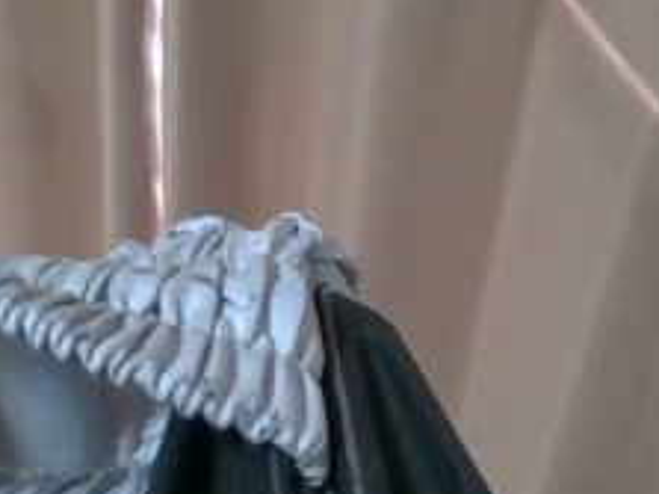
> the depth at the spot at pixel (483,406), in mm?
789
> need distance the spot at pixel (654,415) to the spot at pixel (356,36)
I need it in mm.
352
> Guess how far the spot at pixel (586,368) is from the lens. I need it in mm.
736
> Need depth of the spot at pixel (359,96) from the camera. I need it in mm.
690
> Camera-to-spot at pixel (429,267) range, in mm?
728
